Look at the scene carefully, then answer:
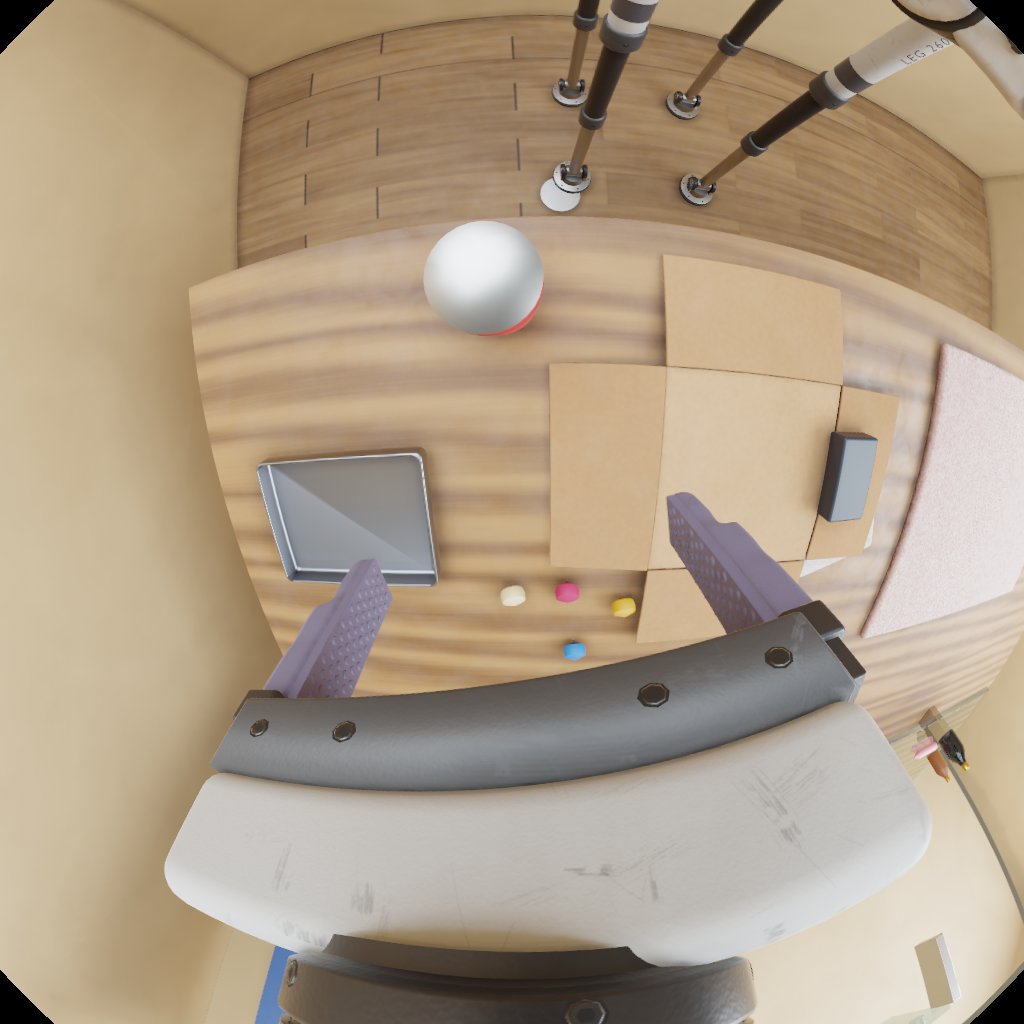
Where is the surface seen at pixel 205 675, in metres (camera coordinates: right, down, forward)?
(-0.808, 0.431, 0.822)

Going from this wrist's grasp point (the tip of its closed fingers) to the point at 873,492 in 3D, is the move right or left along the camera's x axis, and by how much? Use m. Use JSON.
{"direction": "right", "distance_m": 0.415}

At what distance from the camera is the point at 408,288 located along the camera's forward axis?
310 mm

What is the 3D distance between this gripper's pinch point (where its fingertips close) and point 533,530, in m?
0.251

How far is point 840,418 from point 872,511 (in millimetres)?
139

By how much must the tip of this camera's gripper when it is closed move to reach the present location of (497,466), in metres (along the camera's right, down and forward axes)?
(-0.017, -0.056, 0.224)

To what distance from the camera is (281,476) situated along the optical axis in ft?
1.259

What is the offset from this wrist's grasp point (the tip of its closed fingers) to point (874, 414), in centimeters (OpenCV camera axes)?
(38.3, -11.9, 16.2)

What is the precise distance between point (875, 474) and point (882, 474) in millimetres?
14

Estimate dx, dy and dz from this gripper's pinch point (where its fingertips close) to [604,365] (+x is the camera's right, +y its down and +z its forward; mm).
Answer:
(74, -137, 173)

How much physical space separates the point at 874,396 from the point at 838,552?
187 mm

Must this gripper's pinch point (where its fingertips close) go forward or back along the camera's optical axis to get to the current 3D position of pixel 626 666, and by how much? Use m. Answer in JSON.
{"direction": "back", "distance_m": 0.092}

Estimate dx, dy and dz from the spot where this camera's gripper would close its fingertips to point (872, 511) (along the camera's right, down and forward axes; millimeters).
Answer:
(424, -15, 208)

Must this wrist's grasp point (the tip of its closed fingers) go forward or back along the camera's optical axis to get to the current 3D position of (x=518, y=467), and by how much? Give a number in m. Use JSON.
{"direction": "forward", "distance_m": 0.224}

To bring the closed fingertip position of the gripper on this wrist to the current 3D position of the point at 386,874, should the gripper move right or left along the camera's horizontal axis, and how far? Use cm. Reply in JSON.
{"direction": "left", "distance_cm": 1.8}

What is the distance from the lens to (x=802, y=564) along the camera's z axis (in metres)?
0.392

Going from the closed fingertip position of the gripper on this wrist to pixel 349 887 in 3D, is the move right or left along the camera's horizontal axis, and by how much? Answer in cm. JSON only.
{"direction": "left", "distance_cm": 2.3}

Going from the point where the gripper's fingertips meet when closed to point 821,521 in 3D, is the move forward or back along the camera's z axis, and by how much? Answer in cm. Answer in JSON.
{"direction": "forward", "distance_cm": 21.6}

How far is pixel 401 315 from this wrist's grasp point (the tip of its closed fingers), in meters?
0.268

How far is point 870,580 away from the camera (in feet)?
1.377
